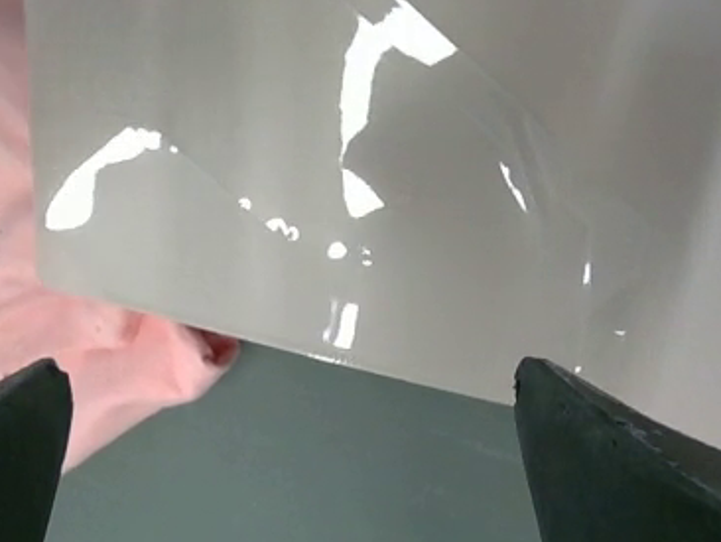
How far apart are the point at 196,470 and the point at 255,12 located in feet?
0.599

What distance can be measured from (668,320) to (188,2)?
0.163m

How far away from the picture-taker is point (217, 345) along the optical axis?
0.888 ft

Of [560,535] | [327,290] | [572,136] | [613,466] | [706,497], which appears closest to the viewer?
[706,497]

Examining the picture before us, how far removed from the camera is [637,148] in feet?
0.677

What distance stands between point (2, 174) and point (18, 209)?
0.014 metres

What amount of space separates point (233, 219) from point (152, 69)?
0.052m

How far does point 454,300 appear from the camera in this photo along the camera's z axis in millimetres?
237

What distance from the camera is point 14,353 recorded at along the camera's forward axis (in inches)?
12.03

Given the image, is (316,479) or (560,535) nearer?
(560,535)

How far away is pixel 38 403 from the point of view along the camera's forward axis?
12.6cm

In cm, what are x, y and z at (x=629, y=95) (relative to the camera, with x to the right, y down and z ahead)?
(6.9, -4.5, 20.3)

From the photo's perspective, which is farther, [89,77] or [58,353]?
[58,353]

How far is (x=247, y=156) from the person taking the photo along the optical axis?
0.233m

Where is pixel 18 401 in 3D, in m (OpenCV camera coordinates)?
(-0.054, 0.021, 0.118)

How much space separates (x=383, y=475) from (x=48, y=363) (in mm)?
161

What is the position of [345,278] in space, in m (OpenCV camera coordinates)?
(-0.005, 0.002, 0.238)

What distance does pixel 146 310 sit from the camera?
0.260 metres

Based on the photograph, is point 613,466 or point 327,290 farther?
point 327,290

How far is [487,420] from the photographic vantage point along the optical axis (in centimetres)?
25.0

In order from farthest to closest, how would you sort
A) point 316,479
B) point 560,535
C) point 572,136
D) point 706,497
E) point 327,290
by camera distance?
point 316,479, point 327,290, point 572,136, point 560,535, point 706,497

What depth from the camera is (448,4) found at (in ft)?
0.691

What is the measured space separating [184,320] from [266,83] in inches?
3.33
